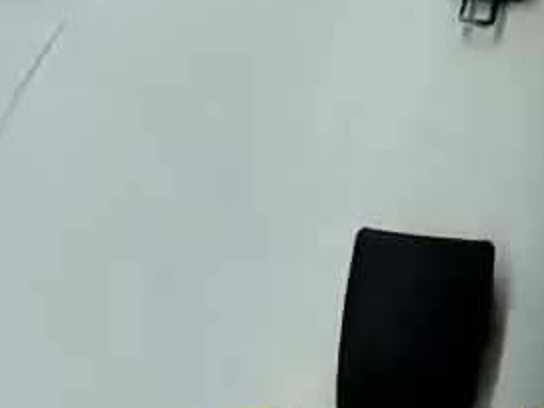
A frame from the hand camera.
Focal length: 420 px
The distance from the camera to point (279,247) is 18.7 centimeters.
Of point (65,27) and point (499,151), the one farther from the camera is point (65,27).
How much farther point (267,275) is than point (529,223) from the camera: 3.5 centimeters.
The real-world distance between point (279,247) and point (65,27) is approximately 36.9 centimeters.
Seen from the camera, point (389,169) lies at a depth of 18.3 centimeters.
